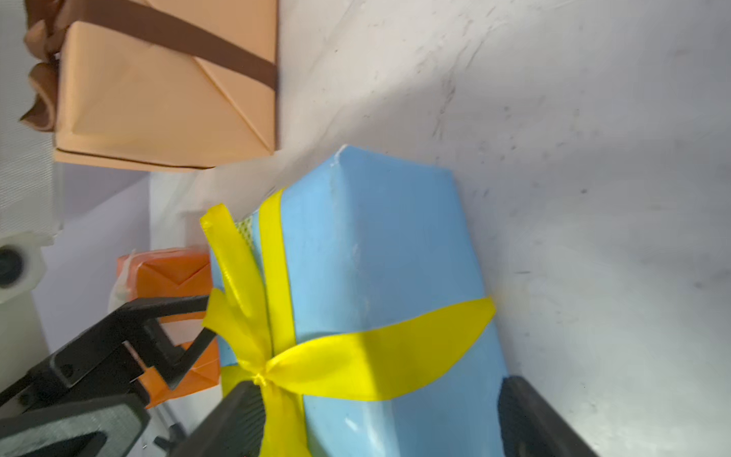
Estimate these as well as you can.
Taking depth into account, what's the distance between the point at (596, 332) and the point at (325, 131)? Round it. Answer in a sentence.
Measured point to point, the point at (596, 332) and the point at (325, 131) are 8 inches apart.
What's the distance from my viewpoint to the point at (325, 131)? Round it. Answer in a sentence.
In this image, the depth of the point at (325, 131) is roughly 10 inches.
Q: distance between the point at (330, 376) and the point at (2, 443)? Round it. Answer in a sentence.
In the real scene, the point at (330, 376) and the point at (2, 443) are separated by 5 inches, point to point.
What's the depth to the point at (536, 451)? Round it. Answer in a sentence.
The depth of the point at (536, 451) is 3 inches.
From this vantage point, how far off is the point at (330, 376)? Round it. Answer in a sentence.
From where the picture was taken, the point at (330, 376) is about 5 inches away.
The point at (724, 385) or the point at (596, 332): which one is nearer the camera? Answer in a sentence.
Comparing the point at (724, 385) and the point at (596, 332), the smaller distance from the camera belongs to the point at (724, 385).
